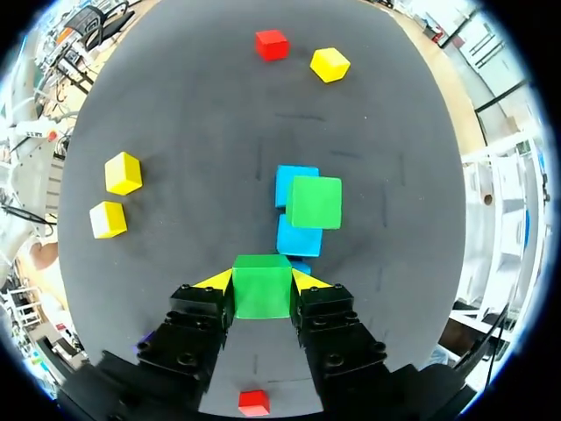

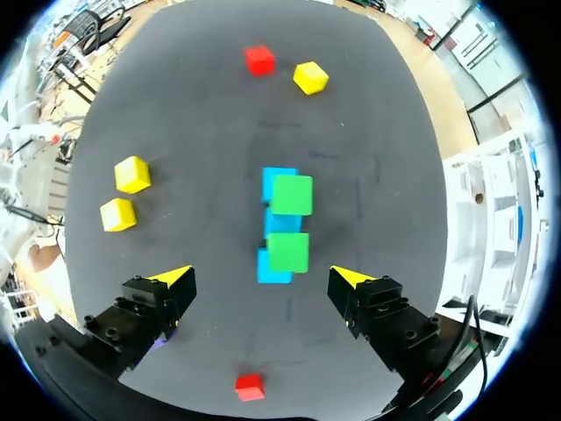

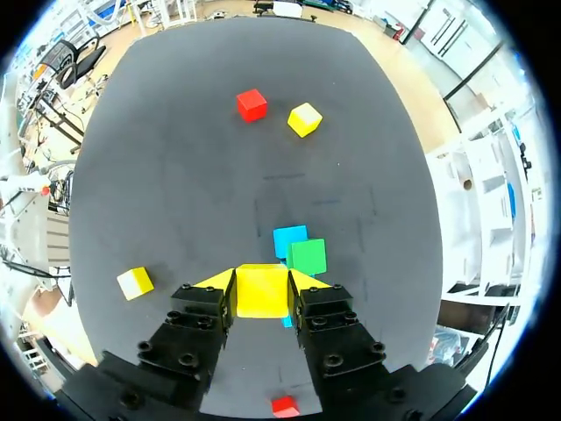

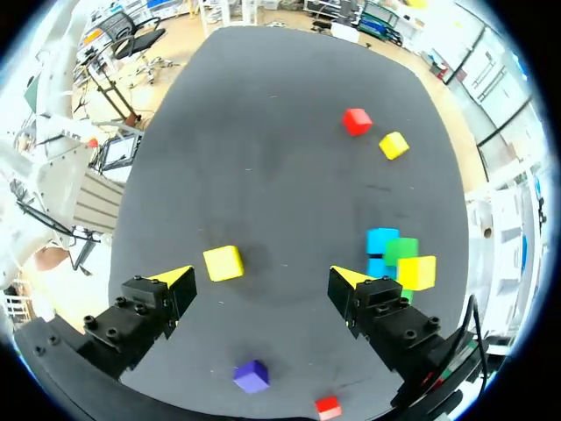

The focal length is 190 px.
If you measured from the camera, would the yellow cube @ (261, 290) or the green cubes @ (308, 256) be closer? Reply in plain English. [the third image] The yellow cube, it seems.
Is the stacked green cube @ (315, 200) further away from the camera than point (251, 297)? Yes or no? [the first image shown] yes
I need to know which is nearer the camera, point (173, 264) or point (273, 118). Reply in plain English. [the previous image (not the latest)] Pretty sure it's point (173, 264).
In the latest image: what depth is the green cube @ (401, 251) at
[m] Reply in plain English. Approximately 0.152 meters.
